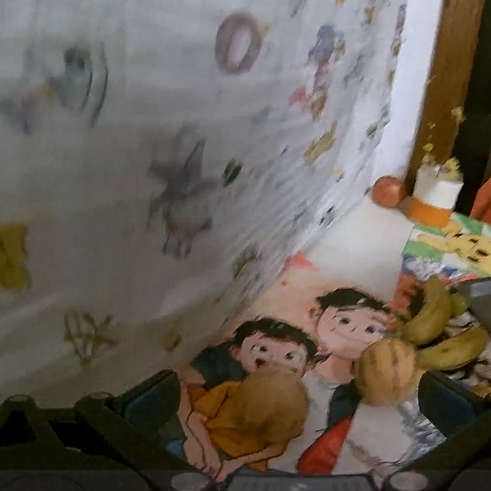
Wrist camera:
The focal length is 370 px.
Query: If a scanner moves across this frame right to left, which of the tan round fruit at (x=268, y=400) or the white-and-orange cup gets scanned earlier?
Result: the white-and-orange cup
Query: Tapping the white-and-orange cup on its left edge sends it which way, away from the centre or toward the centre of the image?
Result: away from the centre
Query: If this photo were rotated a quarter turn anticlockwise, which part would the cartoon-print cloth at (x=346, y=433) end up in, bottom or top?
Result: top
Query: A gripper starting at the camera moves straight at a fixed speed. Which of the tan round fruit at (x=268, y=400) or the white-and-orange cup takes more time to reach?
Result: the white-and-orange cup
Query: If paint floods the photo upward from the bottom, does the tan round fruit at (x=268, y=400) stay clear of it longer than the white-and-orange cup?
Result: no
